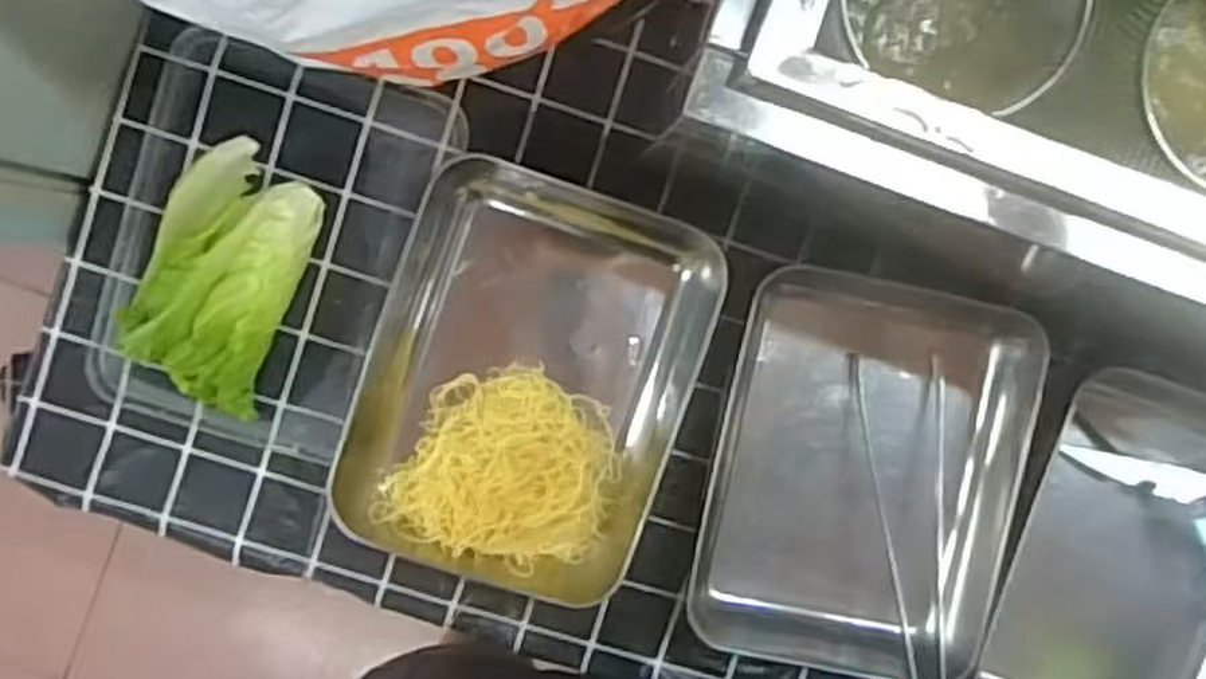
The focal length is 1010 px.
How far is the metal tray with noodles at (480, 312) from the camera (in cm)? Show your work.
Edge pixels: (594, 192), (460, 576)
True size ≈ 26.4 cm
Apparent size = sqrt((594 - 460)^2 + (576 - 192)^2) = 407 px
Depth = focal length * true size / apparent size = 1010 * 26.4 / 407 = 65.5 cm
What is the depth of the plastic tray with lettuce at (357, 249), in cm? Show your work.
Edge pixels: (325, 70), (226, 438)
True size ≈ 24.0 cm
Apparent size = sqrt((325 - 226)^2 + (438 - 70)^2) = 381 px
Depth = focal length * true size / apparent size = 1010 * 24.0 / 381 = 63.6 cm
